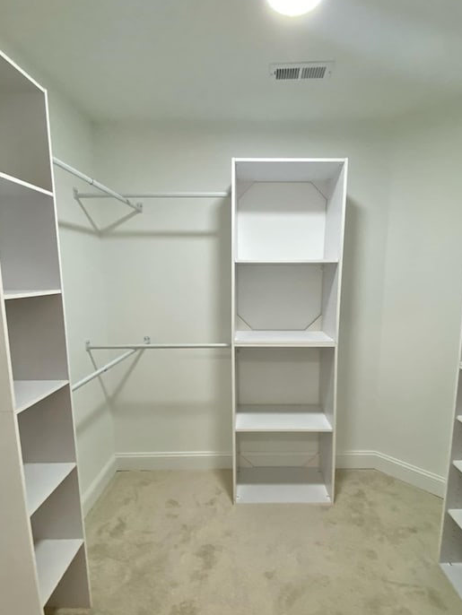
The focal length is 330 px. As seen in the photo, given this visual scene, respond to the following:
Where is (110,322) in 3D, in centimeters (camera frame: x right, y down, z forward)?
(-85, 11, 241)

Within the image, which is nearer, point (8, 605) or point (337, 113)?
point (8, 605)

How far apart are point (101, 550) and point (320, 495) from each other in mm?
1356

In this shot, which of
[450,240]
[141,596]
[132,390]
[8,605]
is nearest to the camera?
[8,605]

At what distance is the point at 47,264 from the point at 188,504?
5.71 ft

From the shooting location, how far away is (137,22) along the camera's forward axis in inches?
53.2

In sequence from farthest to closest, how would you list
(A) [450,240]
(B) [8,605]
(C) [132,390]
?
(C) [132,390], (A) [450,240], (B) [8,605]

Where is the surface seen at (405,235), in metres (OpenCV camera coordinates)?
(1.18, -0.48, 2.15)

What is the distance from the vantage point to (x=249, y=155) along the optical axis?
2.24 metres

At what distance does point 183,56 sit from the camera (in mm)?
1546

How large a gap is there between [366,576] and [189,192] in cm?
240

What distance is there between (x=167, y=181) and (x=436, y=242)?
1.80 meters

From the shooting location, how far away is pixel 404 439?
225 centimetres

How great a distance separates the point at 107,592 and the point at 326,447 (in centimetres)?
146

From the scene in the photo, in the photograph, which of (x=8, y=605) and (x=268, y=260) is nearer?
(x=8, y=605)

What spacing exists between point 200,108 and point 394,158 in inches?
50.9

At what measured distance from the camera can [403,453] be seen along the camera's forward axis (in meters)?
2.27

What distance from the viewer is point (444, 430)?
2.05 meters

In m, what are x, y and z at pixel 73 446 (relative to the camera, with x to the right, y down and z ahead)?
(-0.65, 0.58, 1.40)

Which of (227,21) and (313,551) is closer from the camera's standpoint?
(227,21)

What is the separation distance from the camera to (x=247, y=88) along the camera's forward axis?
179 cm

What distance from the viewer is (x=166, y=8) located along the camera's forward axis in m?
1.27

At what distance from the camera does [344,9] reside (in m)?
1.23
